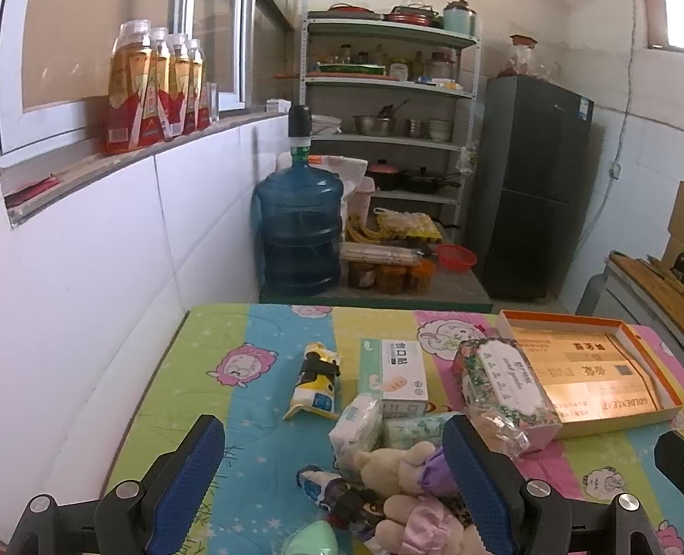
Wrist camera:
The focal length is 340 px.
Which one is less deep in the scene, pixel (592, 143) or pixel (555, 504)? -> Pixel (555, 504).
What's the range from the camera to pixel (356, 82)? -> 1.71 m.
From the camera's viewpoint, is pixel (246, 121) closer in than pixel (289, 297)? Write 1 for yes and 0 for no. -> 1
